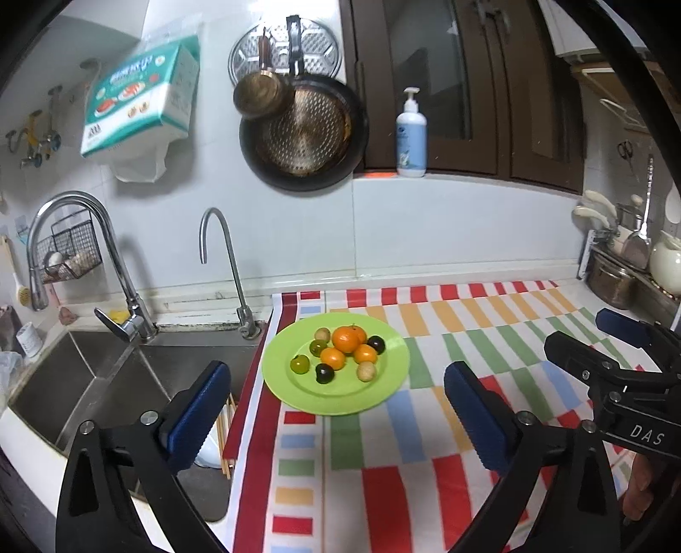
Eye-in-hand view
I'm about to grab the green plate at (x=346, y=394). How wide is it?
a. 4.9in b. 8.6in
b.
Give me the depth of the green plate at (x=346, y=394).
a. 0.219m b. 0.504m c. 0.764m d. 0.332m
d.
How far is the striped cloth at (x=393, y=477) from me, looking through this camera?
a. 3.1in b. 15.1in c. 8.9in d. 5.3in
c.
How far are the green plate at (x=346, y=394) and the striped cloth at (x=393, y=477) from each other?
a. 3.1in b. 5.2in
b.
